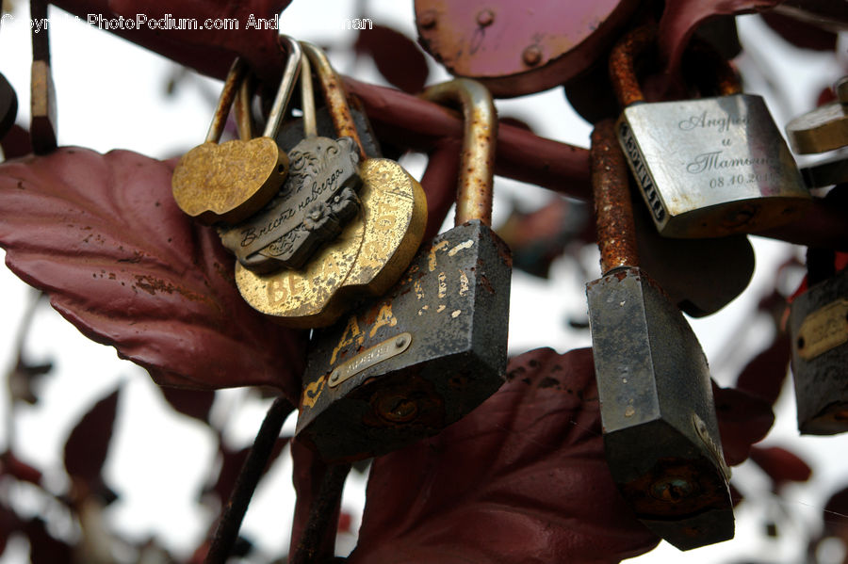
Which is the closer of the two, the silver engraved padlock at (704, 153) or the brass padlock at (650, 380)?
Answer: the brass padlock
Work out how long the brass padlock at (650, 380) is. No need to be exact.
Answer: 9 cm
